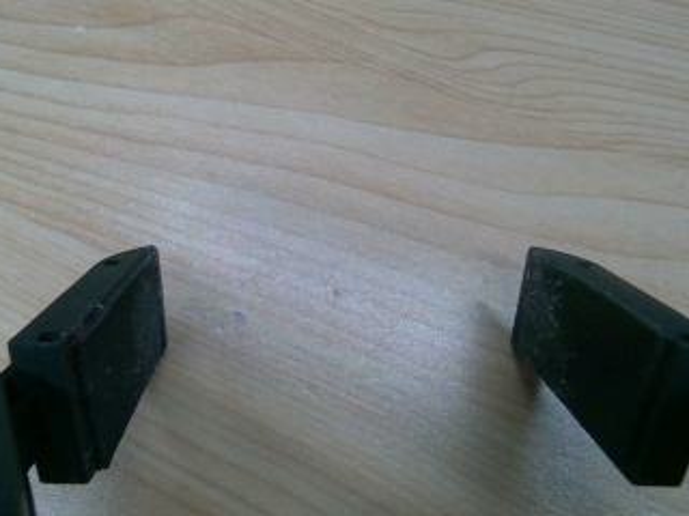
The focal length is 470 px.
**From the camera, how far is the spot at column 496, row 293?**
0.118 metres.

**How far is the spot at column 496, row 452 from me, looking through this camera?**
0.102 metres.

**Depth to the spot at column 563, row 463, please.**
0.103 metres.

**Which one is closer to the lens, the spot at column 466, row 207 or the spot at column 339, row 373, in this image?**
The spot at column 339, row 373.

